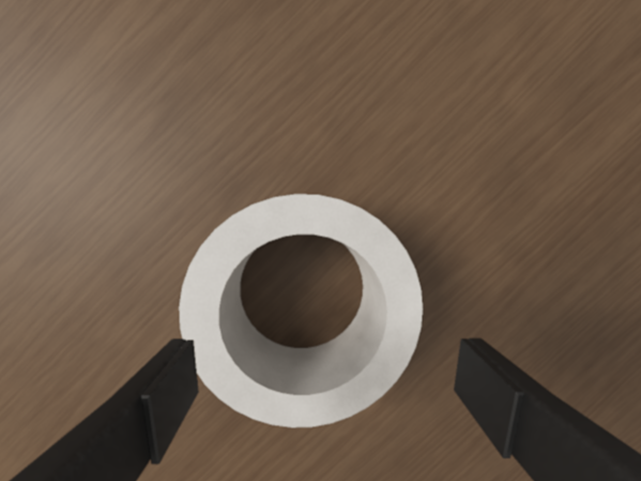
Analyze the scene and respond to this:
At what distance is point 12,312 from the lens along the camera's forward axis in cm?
16.1

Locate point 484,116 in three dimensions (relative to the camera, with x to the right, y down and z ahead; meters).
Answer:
(0.096, -0.072, 0.174)

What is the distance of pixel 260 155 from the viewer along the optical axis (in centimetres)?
16.6

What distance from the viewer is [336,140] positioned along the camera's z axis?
0.169 m

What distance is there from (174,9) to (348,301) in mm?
185

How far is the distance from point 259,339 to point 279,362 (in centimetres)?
2.1

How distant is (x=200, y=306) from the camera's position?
0.122 metres

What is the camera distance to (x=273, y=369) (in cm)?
14.6

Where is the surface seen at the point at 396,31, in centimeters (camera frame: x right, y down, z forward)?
(4.2, -11.5, 16.6)

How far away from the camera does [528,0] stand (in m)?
0.171

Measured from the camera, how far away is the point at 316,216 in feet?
0.404

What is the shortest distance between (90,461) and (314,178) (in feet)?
0.481

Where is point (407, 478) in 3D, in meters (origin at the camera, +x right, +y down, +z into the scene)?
(0.061, 0.169, 0.192)

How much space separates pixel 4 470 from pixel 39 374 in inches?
2.77

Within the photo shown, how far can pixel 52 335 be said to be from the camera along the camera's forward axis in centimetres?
16.4

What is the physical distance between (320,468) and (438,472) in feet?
0.278

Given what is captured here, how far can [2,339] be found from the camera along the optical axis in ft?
0.532
